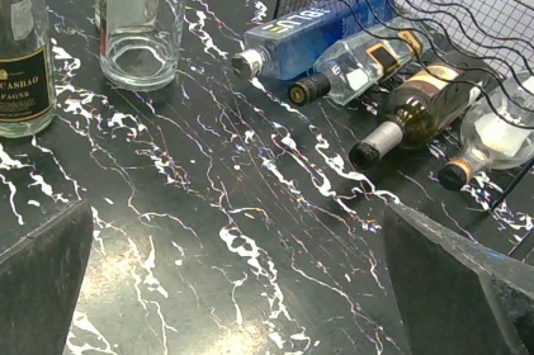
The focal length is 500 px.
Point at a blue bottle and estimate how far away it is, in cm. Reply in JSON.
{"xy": [284, 47], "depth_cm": 60.0}
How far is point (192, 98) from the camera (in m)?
0.61
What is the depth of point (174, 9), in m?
0.54
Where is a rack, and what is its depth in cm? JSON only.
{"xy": [482, 22], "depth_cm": 80.9}
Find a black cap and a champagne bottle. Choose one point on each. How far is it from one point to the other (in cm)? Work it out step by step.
Black cap: at (312, 86), depth ≈ 55.9 cm
Champagne bottle: at (439, 93), depth ≈ 58.1 cm
Offset in the image plane ≈ 15.2 cm
Depth offset = 58.1 - 55.9 = 2.2 cm
Straight-line distance = √(offset in the image plane² + depth offset²) = √(15.2² + 2.2²) = 15.4 cm
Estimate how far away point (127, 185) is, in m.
0.51
